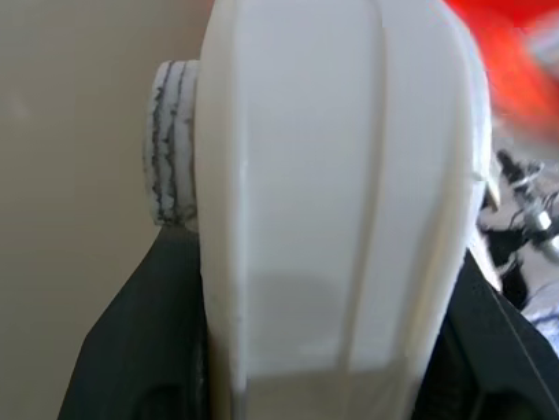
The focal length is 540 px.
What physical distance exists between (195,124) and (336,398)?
0.036m

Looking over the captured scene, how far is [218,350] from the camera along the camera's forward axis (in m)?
0.063

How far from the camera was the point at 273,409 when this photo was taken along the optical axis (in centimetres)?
6.5

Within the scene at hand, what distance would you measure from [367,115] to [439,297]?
2.1 centimetres

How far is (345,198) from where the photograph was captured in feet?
0.182

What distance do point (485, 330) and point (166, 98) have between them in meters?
0.047

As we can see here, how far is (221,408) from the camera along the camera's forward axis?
6.7 cm

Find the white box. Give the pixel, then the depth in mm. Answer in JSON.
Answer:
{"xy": [333, 195], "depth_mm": 55}

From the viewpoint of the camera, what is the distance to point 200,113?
0.196 feet

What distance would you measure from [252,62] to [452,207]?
0.025m

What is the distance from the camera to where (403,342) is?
2.39 inches

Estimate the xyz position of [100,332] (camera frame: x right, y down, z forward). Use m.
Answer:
(-0.021, 0.015, 0.064)

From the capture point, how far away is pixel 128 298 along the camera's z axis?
0.068 metres

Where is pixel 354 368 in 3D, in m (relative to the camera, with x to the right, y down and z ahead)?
(0.008, 0.018, 0.062)

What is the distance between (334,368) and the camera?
6.2cm
